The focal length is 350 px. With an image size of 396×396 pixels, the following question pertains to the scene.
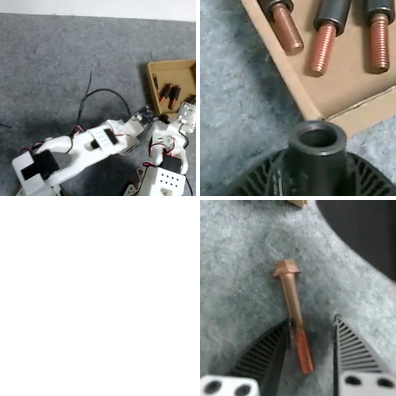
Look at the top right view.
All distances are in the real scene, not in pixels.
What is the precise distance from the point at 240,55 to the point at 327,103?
0.196 ft

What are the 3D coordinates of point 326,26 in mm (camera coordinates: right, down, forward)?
(15, -37, 183)

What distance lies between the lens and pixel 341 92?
7.01 inches

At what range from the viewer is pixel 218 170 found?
177 mm

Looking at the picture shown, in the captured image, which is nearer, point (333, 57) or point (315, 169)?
point (315, 169)

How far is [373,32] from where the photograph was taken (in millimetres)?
179

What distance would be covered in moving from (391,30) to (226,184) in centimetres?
11.6

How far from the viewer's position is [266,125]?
181 mm

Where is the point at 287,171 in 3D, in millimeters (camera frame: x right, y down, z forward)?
(-3, 24, 117)

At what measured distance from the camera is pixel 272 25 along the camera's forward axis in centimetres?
19.5

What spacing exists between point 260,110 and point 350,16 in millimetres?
72

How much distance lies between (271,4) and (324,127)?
0.097 meters

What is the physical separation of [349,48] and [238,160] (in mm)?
82

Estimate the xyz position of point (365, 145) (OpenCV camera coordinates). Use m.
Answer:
(0.032, 0.023, 0.166)

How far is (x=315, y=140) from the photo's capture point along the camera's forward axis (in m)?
0.123

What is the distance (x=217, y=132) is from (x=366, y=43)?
0.091 metres

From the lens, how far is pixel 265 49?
200mm

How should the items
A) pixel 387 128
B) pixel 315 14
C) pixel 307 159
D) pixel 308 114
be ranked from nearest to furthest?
pixel 307 159
pixel 308 114
pixel 387 128
pixel 315 14

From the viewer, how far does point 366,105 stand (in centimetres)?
13.8

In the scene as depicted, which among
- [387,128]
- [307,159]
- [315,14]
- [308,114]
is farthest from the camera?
[315,14]

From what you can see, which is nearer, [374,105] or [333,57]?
[374,105]

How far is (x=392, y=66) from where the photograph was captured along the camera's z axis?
17.7cm

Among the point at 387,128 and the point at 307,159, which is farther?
the point at 387,128
